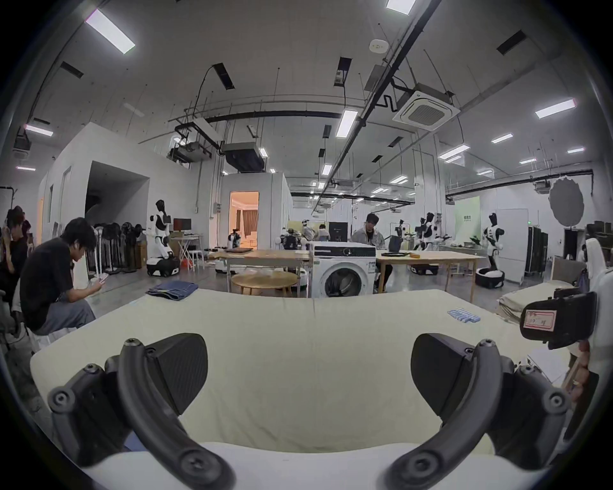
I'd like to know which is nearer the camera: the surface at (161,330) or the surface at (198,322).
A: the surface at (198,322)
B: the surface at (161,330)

B

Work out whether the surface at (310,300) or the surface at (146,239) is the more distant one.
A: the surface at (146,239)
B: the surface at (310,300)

A

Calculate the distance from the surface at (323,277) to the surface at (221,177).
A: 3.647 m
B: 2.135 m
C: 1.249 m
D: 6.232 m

D

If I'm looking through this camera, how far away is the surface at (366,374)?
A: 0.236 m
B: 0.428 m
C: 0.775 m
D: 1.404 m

B

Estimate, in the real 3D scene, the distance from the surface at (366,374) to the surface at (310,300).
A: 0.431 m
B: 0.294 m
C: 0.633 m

C

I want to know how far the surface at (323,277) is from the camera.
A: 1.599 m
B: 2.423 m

A

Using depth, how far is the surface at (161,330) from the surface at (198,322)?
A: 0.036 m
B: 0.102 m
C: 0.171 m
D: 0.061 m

C

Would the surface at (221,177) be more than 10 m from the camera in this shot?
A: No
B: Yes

A

